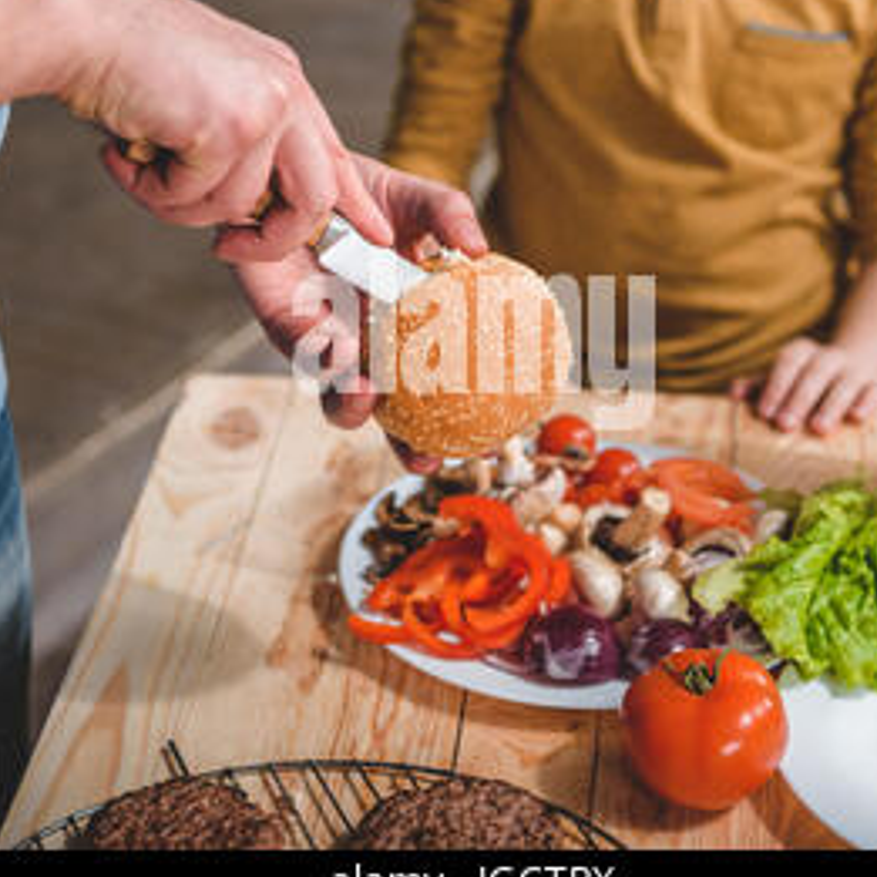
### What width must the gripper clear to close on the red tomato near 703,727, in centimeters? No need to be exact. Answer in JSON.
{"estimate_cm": 7}

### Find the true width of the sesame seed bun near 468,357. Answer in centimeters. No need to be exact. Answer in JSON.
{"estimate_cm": 10}

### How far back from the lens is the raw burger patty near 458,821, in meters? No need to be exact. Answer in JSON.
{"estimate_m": 0.94}

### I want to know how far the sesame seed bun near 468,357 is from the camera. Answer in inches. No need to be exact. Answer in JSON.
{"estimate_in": 40}

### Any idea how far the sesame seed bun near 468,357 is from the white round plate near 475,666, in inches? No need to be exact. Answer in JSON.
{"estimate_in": 6}

